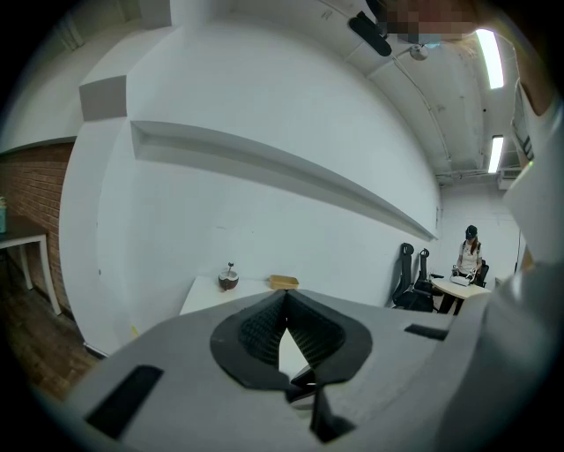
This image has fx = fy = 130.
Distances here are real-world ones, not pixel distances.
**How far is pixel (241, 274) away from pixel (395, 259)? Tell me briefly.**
Best guess: 192 cm.

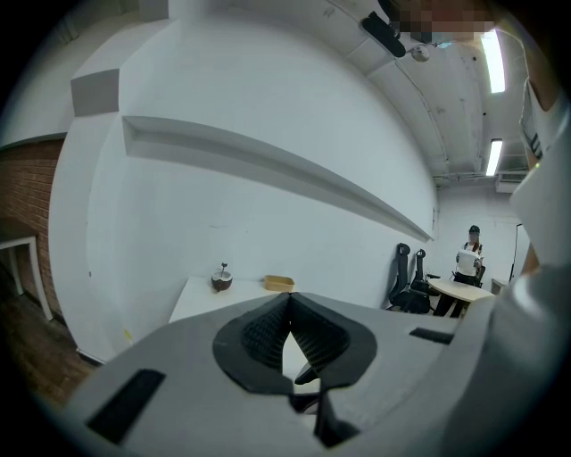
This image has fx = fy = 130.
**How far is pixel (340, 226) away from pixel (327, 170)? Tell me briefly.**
Best guess: 47 cm.

